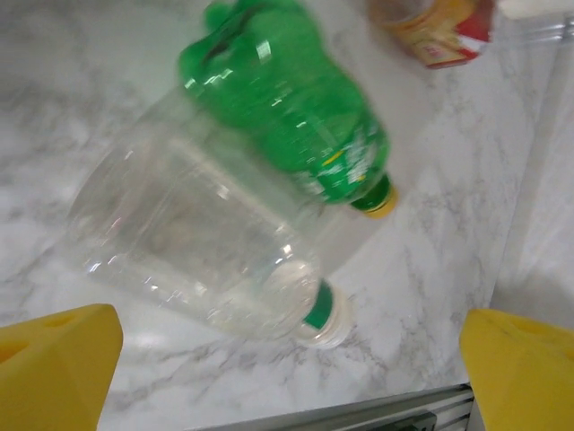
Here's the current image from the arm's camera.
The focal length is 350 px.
forward gap from the fingertips along the tool axis to the green bottle at <262, 72>:
8.0 cm
shift to point the fingers at the green bottle at <262, 72>:
left 1.2 cm / up 5.3 cm
